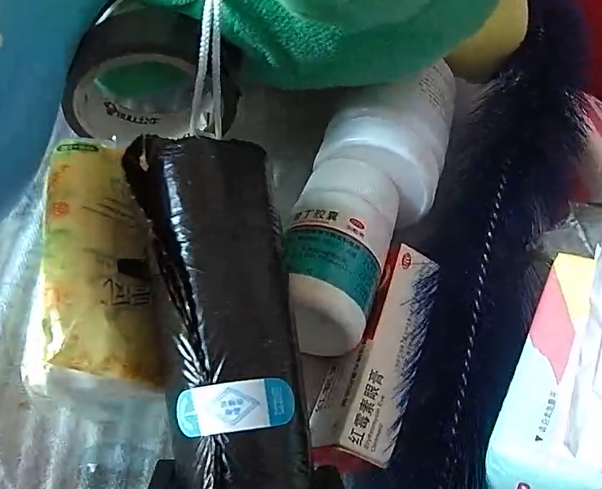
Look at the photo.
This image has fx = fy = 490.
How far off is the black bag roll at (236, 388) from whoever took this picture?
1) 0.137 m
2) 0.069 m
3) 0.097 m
3)
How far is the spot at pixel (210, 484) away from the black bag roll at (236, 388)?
0.021 m
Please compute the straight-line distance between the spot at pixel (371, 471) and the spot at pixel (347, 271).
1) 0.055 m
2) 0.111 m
1)
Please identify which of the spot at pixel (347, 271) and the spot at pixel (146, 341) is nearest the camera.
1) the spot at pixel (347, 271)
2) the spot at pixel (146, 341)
2)
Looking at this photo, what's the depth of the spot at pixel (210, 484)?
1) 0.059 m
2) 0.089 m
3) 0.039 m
2)
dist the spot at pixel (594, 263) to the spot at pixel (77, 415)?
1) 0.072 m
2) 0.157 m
2)
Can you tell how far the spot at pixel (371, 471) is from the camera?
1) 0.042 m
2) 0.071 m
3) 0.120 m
3)
